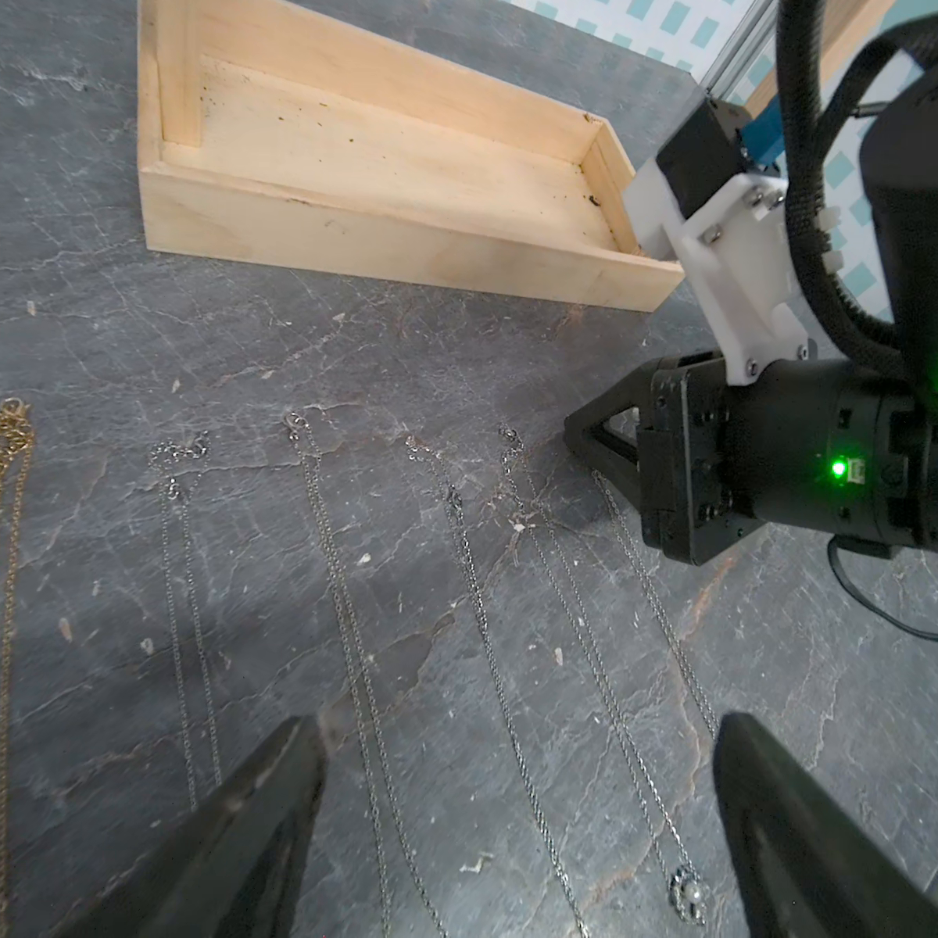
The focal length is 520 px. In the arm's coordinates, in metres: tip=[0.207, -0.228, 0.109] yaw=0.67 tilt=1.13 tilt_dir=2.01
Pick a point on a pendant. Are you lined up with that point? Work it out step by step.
Pendant: pixel (685, 887)
Where the gripper would land if lowered vertically: (375, 792)
Offset right in the picture ≈ 0.124 m
Offset up in the picture ≈ -0.025 m
Picture right, in the arm's axes = (cos(yaw), sin(yaw)) = (cos(0.67), sin(0.67)) = (0.784, 0.621)
Picture up, in the arm's axes = (-sin(yaw), cos(yaw)) = (-0.621, 0.784)
Move = offset right × picture right + offset up × picture up = 0.124 × (0.784, 0.621) + (-0.025) × (-0.621, 0.784) = (0.113, 0.057) m
Target = tip + move = (0.207, -0.228) + (0.113, 0.057) = (0.320, -0.171) m
Length of the move = √(0.113² + 0.057²) = 0.127 m
Lined up (within 0.02 m)? 0.127 ≥ 0.02, so no
